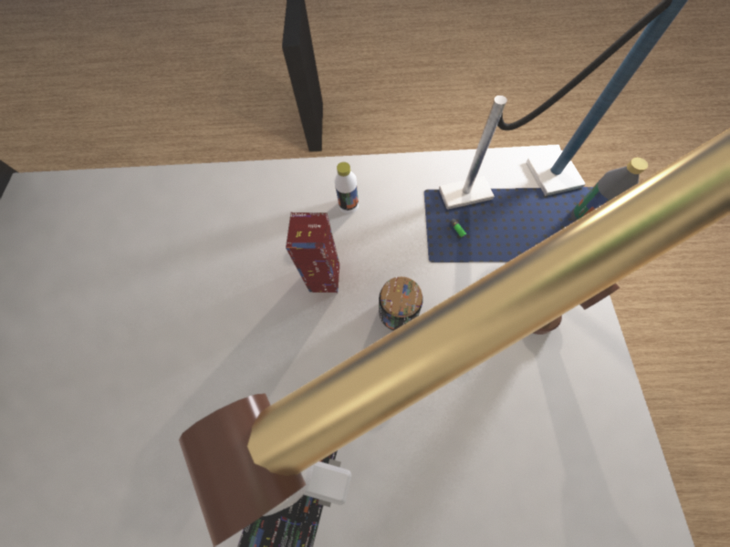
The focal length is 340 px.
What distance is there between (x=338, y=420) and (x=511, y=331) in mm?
117

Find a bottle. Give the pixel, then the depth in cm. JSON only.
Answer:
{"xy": [346, 189], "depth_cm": 76.6}

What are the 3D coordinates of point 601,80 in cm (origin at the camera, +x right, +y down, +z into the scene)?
(134.0, -109.2, 192.3)

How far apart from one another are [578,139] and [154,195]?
1048 mm

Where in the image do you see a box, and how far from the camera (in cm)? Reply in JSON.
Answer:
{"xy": [314, 251], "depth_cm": 58.4}

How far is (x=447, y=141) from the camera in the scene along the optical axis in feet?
5.865

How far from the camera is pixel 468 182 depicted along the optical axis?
2.653ft

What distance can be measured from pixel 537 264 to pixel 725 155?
13.1 cm

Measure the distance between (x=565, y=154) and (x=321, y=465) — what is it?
837 millimetres

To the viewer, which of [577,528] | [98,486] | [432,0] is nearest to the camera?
[577,528]

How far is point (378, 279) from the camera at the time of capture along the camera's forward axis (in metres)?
0.782

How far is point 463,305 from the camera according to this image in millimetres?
211

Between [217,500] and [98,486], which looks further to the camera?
[98,486]

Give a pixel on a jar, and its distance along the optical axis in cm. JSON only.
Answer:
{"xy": [400, 302], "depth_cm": 63.8}

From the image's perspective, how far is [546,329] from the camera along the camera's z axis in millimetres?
686

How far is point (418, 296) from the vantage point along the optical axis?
2.102 feet

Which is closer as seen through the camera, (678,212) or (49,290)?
(678,212)

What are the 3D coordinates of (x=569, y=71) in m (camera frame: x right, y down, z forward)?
(1.183, -1.167, 1.962)

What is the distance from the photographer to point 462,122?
1.838 m

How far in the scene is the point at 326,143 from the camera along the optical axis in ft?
5.958
